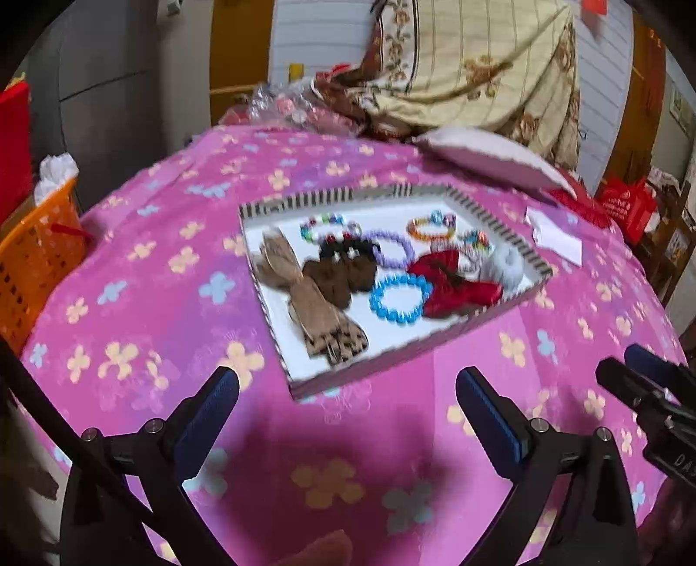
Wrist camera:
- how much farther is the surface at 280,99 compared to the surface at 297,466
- About 61.8 cm further away.
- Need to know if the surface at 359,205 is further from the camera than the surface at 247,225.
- yes
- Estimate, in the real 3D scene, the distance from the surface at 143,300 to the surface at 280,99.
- ~89.1 cm
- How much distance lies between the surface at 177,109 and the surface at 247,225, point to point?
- Close to 143.9 cm.
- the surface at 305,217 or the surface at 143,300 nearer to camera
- The surface at 143,300 is closer to the camera.
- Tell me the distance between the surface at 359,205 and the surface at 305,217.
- Roughly 8.0 cm.
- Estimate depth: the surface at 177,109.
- It's 100.5 cm away.
